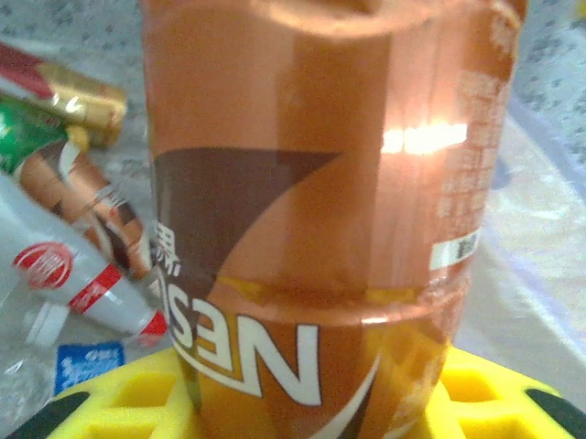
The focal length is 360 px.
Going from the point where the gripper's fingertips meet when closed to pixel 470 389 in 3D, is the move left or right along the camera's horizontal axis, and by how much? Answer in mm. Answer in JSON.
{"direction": "right", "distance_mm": 33}

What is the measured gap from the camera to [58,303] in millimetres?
273

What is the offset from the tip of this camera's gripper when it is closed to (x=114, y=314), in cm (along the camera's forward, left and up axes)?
(20.3, 15.3, -4.3)

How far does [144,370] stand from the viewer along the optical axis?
7.1 cm

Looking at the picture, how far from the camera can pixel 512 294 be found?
1.011 feet

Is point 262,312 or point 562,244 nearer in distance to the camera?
point 262,312

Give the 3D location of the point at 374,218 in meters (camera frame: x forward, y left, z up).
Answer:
(0.045, -0.010, 0.000)

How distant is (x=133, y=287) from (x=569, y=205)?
387 mm

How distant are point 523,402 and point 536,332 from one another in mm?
282

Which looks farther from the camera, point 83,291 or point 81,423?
point 83,291

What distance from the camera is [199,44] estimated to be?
44mm

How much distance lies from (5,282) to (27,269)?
2.3cm

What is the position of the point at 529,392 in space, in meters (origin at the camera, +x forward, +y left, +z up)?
(0.061, -0.040, -0.030)

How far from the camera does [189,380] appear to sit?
6.1 cm

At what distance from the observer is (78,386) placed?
6.6 cm

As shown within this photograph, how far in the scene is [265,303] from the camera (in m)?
0.047

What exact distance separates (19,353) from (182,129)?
274mm

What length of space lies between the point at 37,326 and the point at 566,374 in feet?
1.257

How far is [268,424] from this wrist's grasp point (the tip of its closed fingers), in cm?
4.3

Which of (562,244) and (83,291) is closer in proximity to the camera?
(83,291)

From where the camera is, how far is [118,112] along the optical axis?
0.375 metres

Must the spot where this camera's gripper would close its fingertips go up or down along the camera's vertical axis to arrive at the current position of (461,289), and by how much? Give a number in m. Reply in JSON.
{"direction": "up", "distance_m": 0.024}

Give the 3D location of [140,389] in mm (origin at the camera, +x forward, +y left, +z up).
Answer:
(71, 31, -34)

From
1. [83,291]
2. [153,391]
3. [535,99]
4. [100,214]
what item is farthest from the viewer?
[535,99]

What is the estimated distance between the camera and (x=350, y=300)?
0.151ft

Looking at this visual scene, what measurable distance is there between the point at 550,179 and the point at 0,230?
1.467ft

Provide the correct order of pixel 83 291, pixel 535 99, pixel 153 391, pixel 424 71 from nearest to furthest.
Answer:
pixel 424 71 → pixel 153 391 → pixel 83 291 → pixel 535 99
